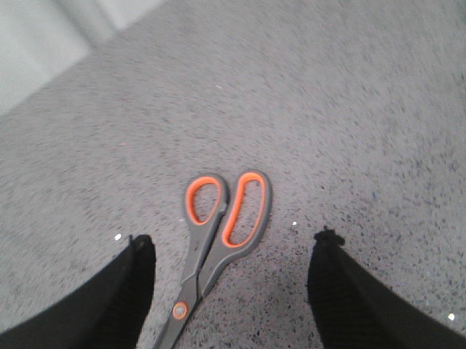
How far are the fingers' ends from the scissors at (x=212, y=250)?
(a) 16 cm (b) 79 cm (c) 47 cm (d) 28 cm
(a) 16 cm
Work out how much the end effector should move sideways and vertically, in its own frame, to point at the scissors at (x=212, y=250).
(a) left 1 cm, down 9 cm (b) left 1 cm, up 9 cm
(a) left 1 cm, down 9 cm
